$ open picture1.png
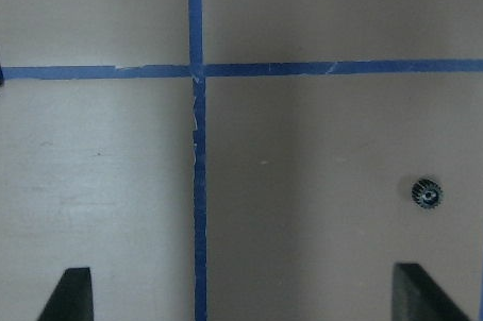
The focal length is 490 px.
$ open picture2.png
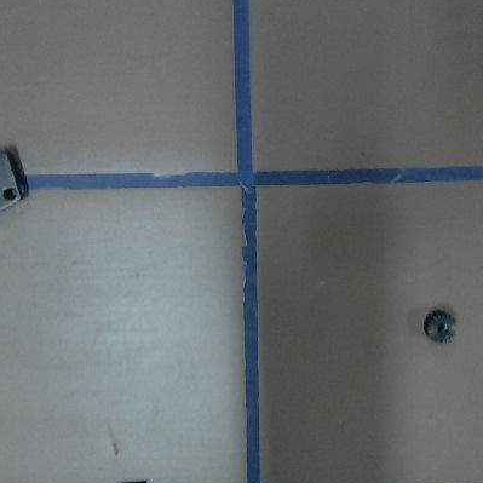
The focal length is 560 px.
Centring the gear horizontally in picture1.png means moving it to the left.
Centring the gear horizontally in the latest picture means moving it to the left.
